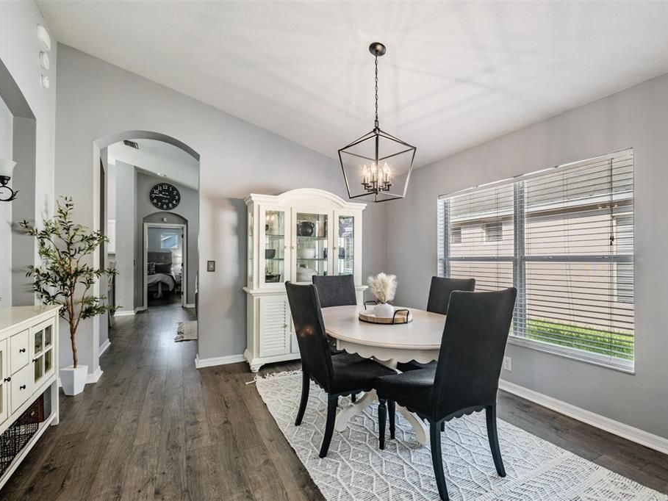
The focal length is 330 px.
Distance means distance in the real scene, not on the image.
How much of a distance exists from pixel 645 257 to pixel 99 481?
3523 millimetres

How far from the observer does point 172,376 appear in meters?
3.44

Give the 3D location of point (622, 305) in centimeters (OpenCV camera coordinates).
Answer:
(199, 38, 229)

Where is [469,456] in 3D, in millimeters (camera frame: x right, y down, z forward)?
(821, 1251, 2021)

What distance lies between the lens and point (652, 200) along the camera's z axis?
211cm

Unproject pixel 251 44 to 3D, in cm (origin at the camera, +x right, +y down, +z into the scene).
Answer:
(-64, -160, 260)

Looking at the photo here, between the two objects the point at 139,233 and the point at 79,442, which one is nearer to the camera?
the point at 79,442

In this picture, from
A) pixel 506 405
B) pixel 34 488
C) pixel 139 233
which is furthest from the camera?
pixel 139 233

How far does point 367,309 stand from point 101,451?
78.2 inches

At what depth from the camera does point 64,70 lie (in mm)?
3258

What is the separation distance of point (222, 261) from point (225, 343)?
0.93 meters

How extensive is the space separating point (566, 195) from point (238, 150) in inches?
130

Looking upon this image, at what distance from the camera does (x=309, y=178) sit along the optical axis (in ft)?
14.0

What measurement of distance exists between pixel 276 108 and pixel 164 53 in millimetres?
1075

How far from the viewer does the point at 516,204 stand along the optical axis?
298 cm

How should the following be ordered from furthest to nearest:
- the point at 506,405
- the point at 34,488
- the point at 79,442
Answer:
the point at 506,405, the point at 79,442, the point at 34,488

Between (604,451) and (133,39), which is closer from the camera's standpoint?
(604,451)

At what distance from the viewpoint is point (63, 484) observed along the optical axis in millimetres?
1816

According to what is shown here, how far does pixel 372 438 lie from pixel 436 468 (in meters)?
0.65

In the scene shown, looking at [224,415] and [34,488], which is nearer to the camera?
[34,488]

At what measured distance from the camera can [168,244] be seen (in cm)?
938

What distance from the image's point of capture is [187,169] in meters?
6.56

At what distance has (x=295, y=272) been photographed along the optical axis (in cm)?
382
